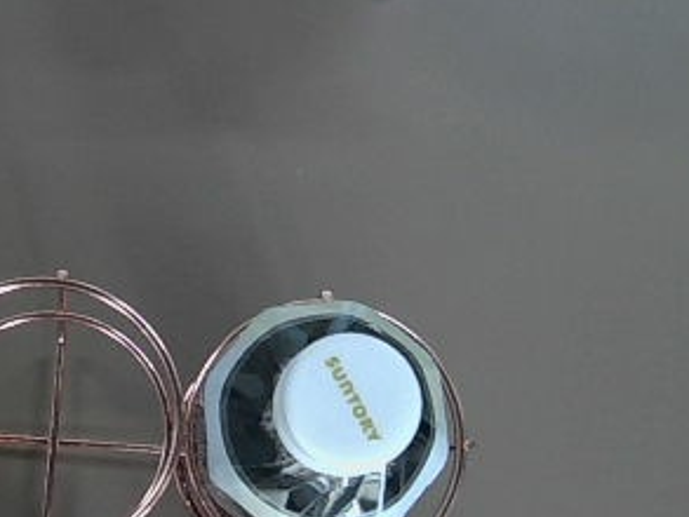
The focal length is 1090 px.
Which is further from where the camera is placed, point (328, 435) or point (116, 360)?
point (116, 360)

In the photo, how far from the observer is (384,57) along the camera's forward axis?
1.652ft

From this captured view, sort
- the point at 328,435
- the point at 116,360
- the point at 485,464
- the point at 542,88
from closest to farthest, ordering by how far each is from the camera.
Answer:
the point at 328,435 → the point at 116,360 → the point at 485,464 → the point at 542,88

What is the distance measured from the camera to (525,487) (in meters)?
0.478

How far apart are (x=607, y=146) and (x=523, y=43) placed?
61mm

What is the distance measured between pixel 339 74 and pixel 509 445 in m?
0.178

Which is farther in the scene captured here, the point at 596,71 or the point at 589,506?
the point at 596,71

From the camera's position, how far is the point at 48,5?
0.469m

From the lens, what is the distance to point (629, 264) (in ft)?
1.678

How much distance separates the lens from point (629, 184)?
20.46 inches

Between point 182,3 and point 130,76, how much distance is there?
0.136 feet

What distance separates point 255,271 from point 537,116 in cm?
14.9

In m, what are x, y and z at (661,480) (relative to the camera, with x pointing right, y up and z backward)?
(0.136, -0.097, -0.493)

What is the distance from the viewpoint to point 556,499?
480 mm

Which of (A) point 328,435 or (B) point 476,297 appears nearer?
(A) point 328,435

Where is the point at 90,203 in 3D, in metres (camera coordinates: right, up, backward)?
(-0.107, 0.024, -0.456)

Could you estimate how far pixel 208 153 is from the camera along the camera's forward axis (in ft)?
1.553

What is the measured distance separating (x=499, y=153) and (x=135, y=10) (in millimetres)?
174

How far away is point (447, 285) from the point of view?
488 millimetres

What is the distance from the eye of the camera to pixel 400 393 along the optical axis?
272 mm

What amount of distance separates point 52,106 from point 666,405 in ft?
0.974

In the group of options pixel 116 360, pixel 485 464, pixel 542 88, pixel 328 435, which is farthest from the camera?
pixel 542 88

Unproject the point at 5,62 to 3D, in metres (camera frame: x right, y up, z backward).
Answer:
(-0.144, 0.085, -0.459)
